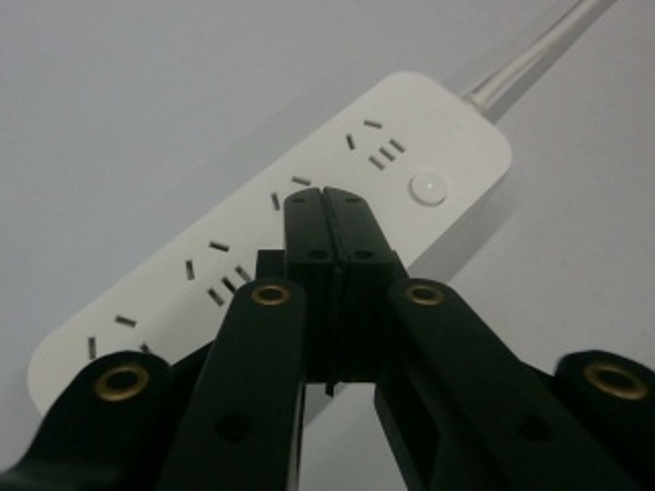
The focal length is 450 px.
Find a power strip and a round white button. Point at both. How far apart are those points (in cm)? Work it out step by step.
Power strip: pixel (408, 150), depth ≈ 18.5 cm
Round white button: pixel (428, 189), depth ≈ 17.6 cm
Difference across the image ≈ 1.8 cm
Depth difference = 18.5 - 17.6 = 0.9 cm
Straight-line distance = sqrt(difference across the image^2 + depth difference^2) = sqrt(1.8^2 + 0.9^2) = 2.0 cm
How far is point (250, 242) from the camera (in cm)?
16.6
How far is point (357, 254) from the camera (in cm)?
8.8
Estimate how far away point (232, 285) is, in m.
0.159
